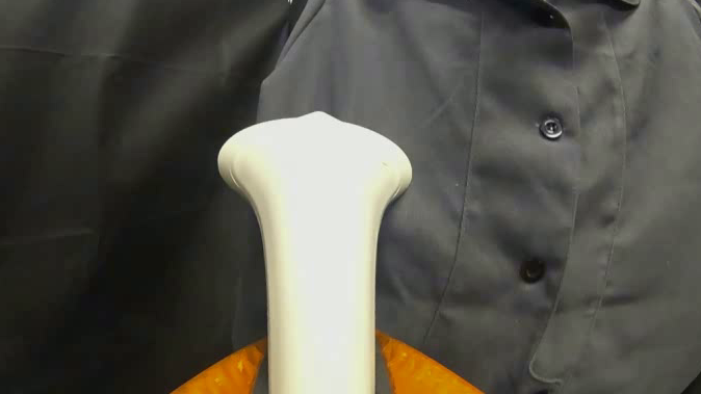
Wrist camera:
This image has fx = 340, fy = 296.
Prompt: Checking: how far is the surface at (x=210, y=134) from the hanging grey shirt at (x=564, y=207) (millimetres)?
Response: 806

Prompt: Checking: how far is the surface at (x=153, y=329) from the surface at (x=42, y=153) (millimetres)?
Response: 492

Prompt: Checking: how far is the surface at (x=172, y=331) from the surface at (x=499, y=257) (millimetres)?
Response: 761

